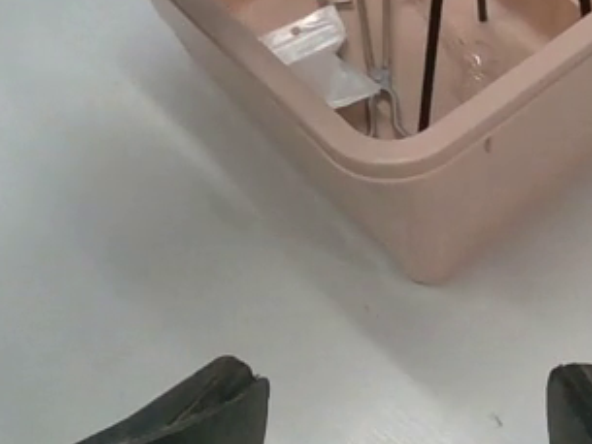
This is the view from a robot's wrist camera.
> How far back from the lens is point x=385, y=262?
It's about 44cm away.
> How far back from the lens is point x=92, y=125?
It's about 54cm away.
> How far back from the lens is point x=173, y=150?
It's about 52cm away.
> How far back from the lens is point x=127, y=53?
It's about 57cm away.
